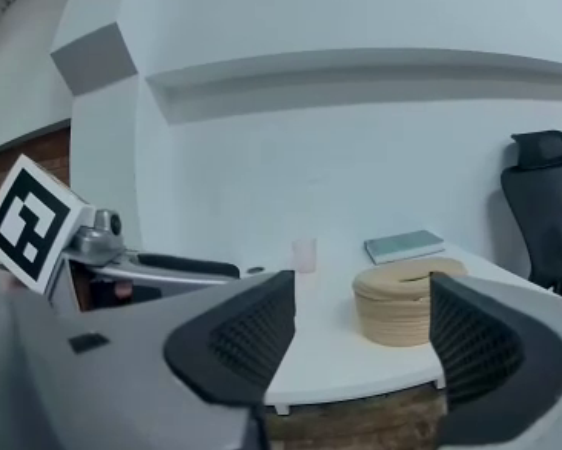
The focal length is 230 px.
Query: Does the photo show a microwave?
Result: no
